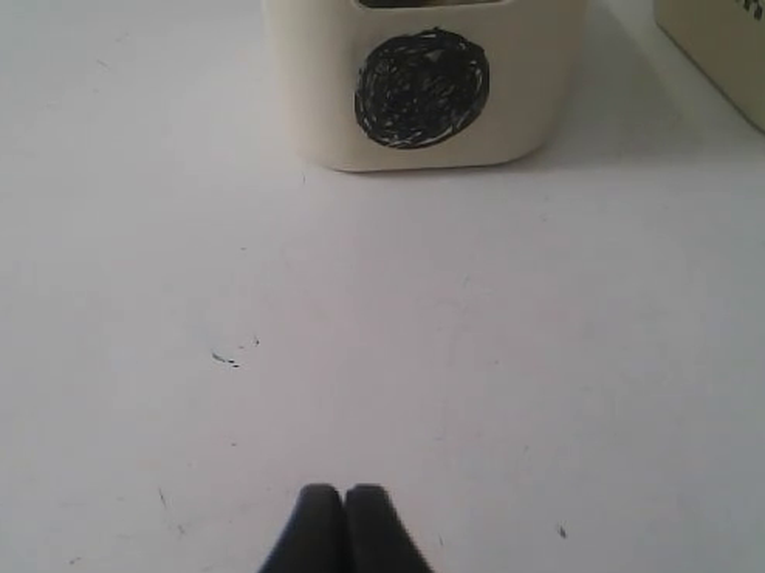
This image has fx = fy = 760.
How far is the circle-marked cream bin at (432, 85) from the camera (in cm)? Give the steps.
Physical size ≈ 15.1 cm
Edges: (282, 85), (567, 85)
Size in pixels = 567 - 282 = 285 px
Depth = focal length * physical size / size in pixels = 760 * 15.1 / 285 = 40.3 cm
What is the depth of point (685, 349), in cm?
31.9
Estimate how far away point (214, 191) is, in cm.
42.4
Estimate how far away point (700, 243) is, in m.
0.371
